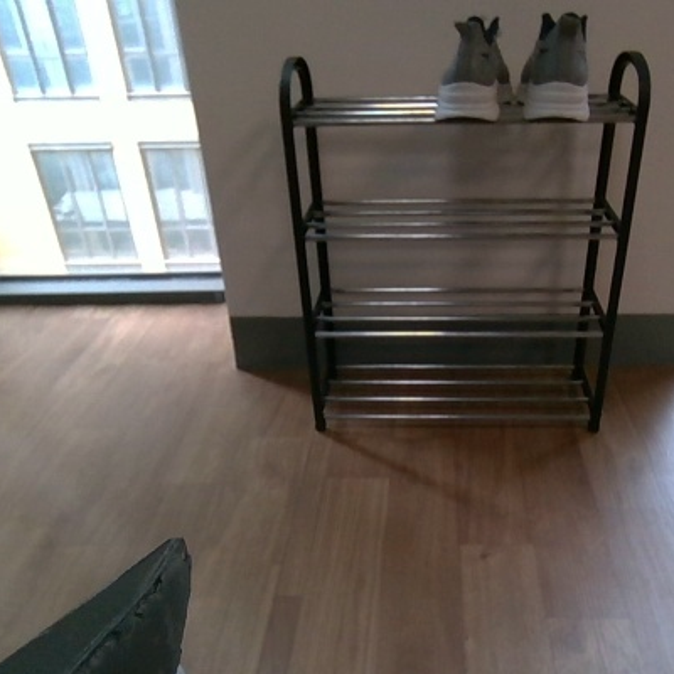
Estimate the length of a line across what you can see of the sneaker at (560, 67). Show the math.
True size: about 8.5 cm
Edge pixels: (524, 67), (587, 67)
Size in pixels = 587 - 524 = 63 px
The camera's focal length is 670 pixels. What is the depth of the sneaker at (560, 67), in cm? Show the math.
Depth = focal length * true size / size in pixels = 670 * 8.5 / 63 = 90.4 cm
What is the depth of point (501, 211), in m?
1.22
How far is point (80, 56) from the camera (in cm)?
152.1
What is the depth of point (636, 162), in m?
0.99
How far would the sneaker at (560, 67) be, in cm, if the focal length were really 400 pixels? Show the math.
Depth = focal length * true size / size in pixels = 400 * 8.5 / 63 = 54.0 cm
